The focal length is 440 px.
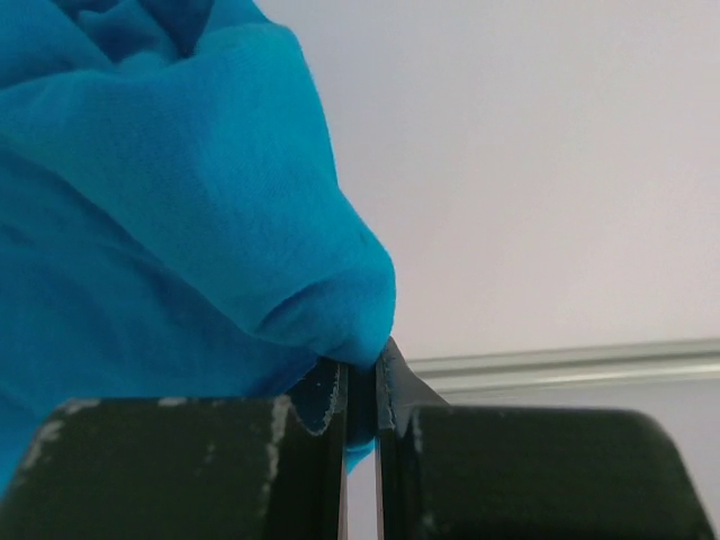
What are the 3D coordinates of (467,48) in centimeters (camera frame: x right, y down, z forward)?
(6.2, -13.6, 26.4)

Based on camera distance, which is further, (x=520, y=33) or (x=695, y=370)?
(x=695, y=370)

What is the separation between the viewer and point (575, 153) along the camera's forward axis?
0.310 meters

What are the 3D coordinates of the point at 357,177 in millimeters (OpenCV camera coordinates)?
(-6, -68, 313)

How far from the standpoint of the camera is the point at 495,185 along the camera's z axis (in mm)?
323

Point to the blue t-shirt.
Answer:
(170,215)

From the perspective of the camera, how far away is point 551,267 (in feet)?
1.233

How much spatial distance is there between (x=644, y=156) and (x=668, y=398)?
259 mm

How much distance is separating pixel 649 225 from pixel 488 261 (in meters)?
0.132

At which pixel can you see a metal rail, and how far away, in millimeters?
(563, 365), 434 millimeters

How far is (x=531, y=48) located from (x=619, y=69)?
2.41 inches

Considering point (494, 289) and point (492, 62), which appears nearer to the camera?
point (492, 62)

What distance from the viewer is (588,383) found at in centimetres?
43.2

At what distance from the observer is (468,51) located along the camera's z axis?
265mm

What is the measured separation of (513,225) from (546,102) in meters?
0.095

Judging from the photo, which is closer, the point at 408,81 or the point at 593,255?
the point at 408,81

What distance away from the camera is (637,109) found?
0.293 meters

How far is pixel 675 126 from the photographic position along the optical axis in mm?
302

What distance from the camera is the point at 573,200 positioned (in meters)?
0.335
